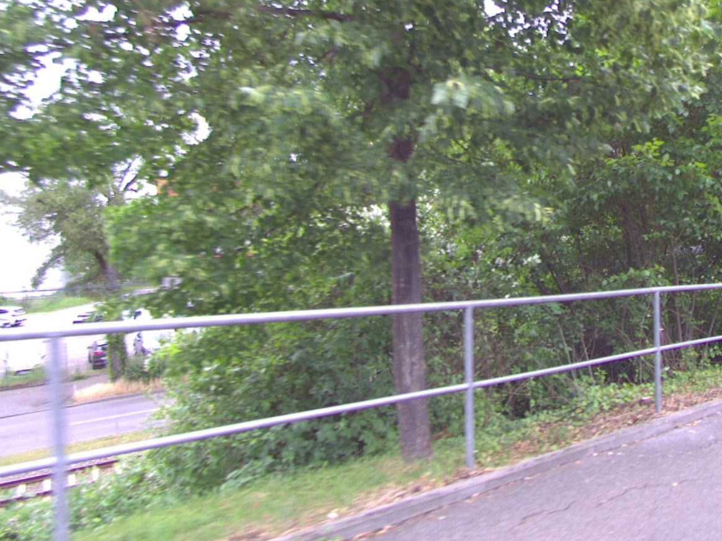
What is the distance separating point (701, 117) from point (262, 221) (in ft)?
18.8

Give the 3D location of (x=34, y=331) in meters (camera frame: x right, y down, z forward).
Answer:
(-1.10, 0.20, 2.27)

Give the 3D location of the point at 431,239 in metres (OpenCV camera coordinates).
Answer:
(0.57, -0.24, 4.86)

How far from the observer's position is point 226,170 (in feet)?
12.1

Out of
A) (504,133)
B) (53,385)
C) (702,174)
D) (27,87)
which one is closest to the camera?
(504,133)

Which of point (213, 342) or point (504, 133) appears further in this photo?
point (213, 342)

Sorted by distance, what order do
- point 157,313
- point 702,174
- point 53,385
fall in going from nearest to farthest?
1. point 157,313
2. point 702,174
3. point 53,385

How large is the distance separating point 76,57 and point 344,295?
3512mm

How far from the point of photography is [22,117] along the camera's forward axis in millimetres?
3989

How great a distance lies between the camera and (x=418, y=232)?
470cm

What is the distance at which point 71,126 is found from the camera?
460 cm

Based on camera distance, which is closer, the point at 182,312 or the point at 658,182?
the point at 182,312

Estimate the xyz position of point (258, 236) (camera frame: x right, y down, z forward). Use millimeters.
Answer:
(-771, -255, 4893)

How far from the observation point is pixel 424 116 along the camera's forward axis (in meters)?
3.21

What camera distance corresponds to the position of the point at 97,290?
117 feet

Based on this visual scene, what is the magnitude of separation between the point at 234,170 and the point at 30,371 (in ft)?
115

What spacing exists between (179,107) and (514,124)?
2.11 m

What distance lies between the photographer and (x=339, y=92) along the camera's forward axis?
3.88 meters

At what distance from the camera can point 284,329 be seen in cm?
721

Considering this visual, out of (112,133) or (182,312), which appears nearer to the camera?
(112,133)

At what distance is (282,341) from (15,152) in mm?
3039

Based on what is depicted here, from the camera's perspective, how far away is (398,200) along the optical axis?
3.80 m

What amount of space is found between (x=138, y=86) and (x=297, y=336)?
11.8 feet
